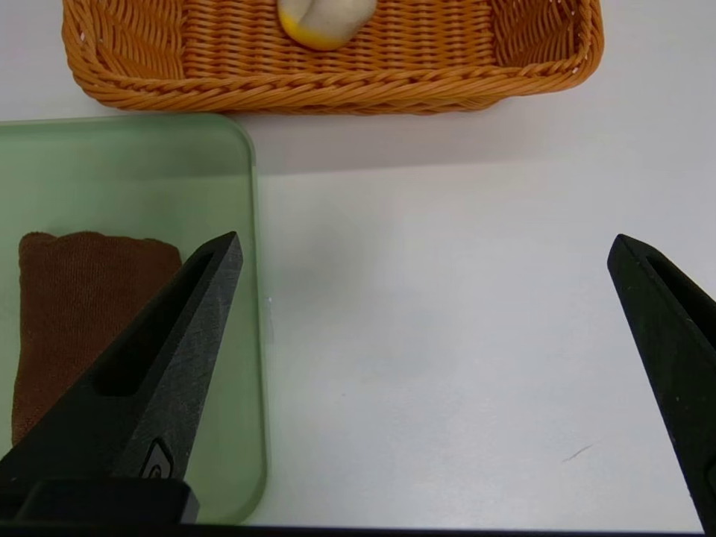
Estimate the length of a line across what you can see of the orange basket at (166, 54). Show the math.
Actual span ≈ 28.6 cm
Edge pixels: (68, 57), (600, 57)
Apparent span = 600 - 68 = 532 px
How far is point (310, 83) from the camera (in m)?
0.254
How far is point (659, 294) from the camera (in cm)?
9.4
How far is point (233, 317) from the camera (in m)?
0.317
